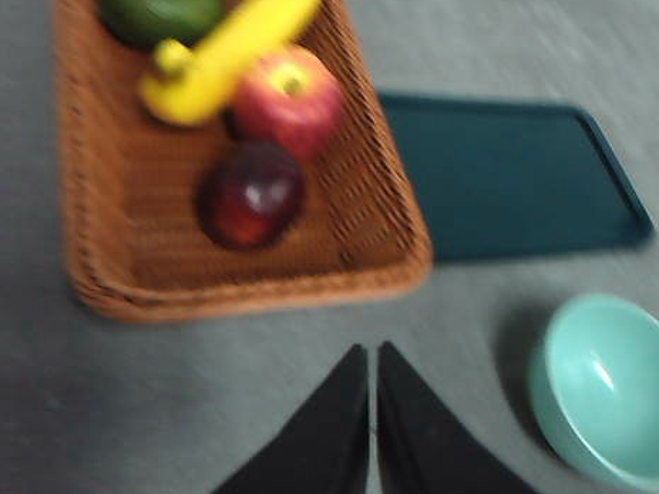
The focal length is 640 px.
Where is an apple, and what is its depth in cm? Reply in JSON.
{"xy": [288, 100], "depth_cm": 39.6}
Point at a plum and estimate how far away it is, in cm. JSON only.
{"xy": [251, 192], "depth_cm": 35.2}
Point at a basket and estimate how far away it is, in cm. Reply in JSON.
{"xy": [108, 251], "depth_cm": 33.1}
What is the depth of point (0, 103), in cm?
40.5
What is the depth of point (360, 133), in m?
0.43
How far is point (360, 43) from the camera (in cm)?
57.5
